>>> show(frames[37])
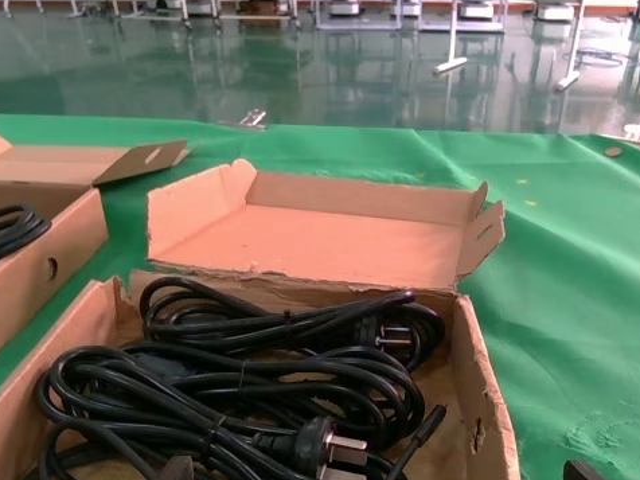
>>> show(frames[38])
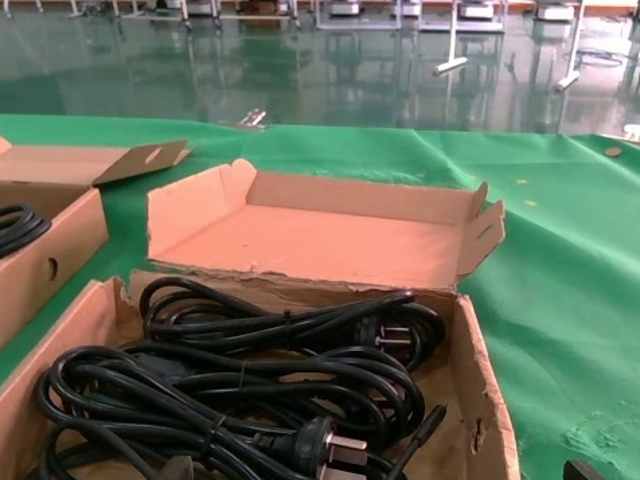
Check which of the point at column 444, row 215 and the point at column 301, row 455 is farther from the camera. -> The point at column 444, row 215, I'd say.
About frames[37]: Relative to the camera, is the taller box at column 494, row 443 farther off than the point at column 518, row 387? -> no
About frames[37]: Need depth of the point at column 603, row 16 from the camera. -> The point at column 603, row 16 sits about 454.5cm away.
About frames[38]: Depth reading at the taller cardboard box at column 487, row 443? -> Approximately 24.3cm.
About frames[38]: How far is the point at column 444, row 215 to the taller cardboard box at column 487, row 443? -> Close to 28.1cm.
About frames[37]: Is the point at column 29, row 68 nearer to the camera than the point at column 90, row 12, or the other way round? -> The closer one is the point at column 29, row 68.
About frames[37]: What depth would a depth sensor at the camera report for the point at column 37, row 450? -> Roughly 29.4cm from the viewpoint.
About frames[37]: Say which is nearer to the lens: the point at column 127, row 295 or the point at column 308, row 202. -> That would be the point at column 127, row 295.
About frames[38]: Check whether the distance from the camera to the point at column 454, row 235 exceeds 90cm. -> no
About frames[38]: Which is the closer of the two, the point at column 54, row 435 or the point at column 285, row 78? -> The point at column 54, row 435 is closest.
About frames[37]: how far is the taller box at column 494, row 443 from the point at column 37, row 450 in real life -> I get 24.2cm.
